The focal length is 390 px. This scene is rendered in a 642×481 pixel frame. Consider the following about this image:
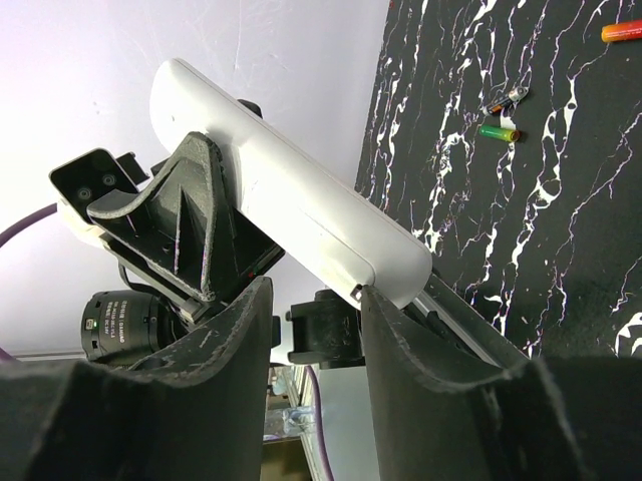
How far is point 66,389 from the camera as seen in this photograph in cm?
3.2

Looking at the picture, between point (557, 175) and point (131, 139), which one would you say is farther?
point (131, 139)

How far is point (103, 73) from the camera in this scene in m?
0.554

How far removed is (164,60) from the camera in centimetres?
56.5

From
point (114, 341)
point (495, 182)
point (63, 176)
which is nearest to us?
point (63, 176)

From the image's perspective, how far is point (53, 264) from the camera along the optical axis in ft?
2.182

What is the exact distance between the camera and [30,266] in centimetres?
65.6

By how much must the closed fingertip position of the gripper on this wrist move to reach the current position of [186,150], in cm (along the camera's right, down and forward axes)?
(-5.3, -5.7, 0.6)

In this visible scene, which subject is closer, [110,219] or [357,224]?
[357,224]

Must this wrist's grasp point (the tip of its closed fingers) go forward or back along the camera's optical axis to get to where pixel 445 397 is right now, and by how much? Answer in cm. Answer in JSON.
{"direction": "back", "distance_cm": 9.9}

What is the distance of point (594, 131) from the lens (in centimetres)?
27.9

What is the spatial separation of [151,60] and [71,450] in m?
0.644

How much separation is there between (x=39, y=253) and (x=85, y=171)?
51.8 cm

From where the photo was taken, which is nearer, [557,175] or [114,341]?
[114,341]

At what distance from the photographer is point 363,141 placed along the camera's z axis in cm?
69.4

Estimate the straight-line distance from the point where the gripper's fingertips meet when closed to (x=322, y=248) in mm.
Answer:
18

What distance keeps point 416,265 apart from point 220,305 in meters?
0.108

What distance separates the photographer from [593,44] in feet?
0.922

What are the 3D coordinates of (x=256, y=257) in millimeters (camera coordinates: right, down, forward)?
(-37, 7, 211)

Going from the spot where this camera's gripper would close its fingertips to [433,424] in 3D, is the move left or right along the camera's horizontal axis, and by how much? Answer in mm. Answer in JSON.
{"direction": "right", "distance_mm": 18}

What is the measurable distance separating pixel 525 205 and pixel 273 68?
439mm

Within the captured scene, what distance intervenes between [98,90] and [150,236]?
0.472 meters

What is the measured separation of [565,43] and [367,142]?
36.1 cm

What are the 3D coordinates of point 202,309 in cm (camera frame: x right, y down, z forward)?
(-6.2, 3.3, 19.8)

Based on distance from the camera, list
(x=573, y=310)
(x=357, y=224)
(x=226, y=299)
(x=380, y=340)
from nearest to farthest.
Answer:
(x=380, y=340) < (x=357, y=224) < (x=226, y=299) < (x=573, y=310)

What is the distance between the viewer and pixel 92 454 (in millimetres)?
31

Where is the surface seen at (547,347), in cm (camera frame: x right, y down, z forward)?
(17.8, 8.2, 31.1)
